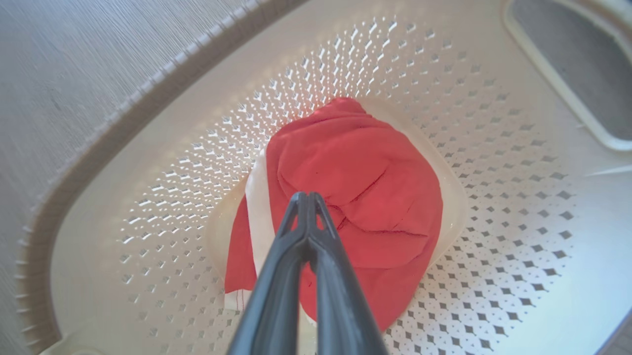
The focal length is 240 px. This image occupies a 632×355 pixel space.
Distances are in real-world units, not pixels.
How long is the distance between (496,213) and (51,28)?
534mm

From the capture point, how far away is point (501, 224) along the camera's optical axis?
0.597 ft

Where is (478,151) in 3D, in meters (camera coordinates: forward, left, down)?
(0.180, -0.124, -0.014)

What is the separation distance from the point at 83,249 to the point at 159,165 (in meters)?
0.062

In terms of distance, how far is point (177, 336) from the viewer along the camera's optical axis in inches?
7.27

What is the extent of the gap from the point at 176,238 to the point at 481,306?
24.6 centimetres

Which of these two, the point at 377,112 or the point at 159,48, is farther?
the point at 159,48

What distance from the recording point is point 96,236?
0.458ft

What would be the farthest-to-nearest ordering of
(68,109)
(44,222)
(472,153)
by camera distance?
(68,109) → (472,153) → (44,222)

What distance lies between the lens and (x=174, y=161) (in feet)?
0.514

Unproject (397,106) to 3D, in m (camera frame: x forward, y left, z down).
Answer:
(0.204, -0.070, -0.054)

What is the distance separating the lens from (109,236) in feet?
0.488

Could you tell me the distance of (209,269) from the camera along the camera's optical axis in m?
0.235

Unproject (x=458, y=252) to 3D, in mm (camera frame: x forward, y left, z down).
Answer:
(213, -129, 73)

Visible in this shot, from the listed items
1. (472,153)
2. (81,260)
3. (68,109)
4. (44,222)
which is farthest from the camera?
(68,109)

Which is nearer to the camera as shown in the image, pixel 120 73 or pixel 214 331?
pixel 214 331

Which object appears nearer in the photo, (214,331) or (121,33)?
(214,331)

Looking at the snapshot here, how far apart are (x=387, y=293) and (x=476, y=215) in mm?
103

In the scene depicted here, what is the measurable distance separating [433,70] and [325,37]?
77 millimetres

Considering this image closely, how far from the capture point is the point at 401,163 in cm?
20.2

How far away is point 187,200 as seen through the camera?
0.199 metres

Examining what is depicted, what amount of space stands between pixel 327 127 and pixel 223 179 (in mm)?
102

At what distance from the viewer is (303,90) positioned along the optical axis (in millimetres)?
180
